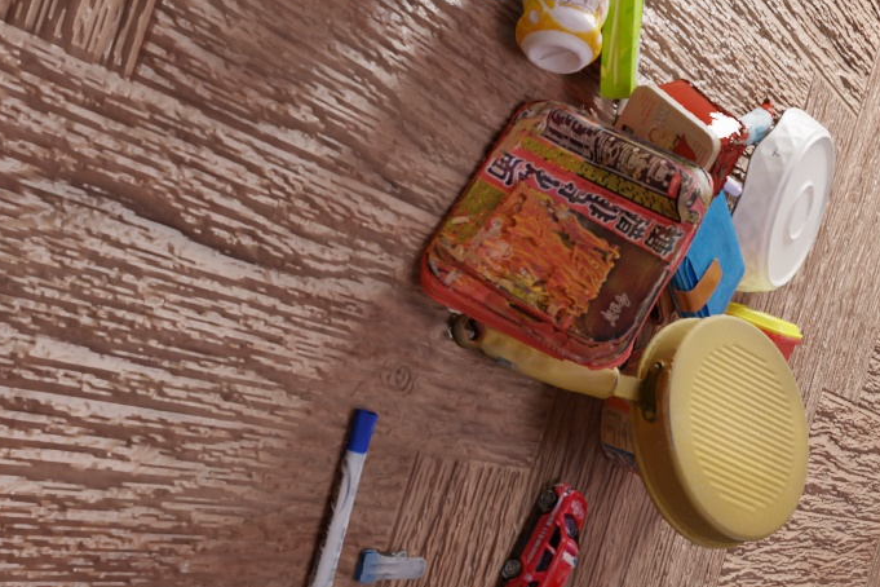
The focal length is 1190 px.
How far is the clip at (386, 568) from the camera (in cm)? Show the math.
Edges: (355, 567), (426, 567)
Real size ≈ 5.3 cm
Size in the image = 426 - 355 = 71 px
Distance from the camera = focal length · real size / size in the image = 1190 · 5.3 / 71 = 88.8 cm
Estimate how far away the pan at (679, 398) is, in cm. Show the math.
Edges: (465, 317), (734, 547)
Real size ≈ 28.8 cm
Size in the image = √((734 - 465)² + (547 - 317)²) = 354 px
Distance from the camera = focal length · real size / size in the image = 1190 · 28.8 / 354 = 96.8 cm
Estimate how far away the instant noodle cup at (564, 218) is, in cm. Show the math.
Edges: (614, 129), (510, 337)
Real size ≈ 17.1 cm
Size in the image = √((614 - 510)² + (337 - 129)²) = 233 px
Distance from the camera = focal length · real size / size in the image = 1190 · 17.1 / 233 = 87.3 cm
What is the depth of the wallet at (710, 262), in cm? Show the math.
Edges: (730, 210), (676, 315)
Real size ≈ 11.0 cm
Size in the image = √((730 - 676)² + (315 - 210)²) = 118 px
Distance from the camera = focal length · real size / size in the image = 1190 · 11.0 / 118 = 110.9 cm
